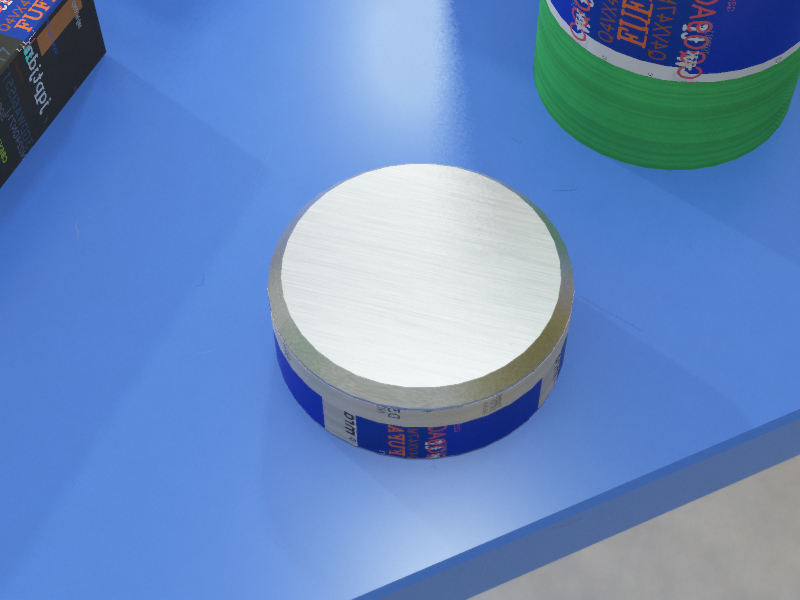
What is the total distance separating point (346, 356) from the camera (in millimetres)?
361

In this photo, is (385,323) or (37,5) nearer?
(385,323)

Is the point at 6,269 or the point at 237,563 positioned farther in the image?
the point at 6,269

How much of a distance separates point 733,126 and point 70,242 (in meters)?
0.211

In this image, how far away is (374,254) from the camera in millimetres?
381

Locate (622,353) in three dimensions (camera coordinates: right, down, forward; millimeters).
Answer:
(65, 16, 403)

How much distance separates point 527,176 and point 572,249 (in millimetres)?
32

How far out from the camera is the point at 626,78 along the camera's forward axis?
41.8 cm

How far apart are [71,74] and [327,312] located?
0.493 feet

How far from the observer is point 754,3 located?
0.389 metres

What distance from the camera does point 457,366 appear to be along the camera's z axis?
0.359 metres

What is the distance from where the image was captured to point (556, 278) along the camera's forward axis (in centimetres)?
37.6

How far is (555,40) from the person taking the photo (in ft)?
1.425

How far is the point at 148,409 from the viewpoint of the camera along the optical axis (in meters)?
0.393

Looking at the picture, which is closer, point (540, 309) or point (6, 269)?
point (540, 309)

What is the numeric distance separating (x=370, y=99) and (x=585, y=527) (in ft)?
0.543

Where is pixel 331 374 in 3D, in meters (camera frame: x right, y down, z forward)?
(-0.018, 0.020, 0.360)
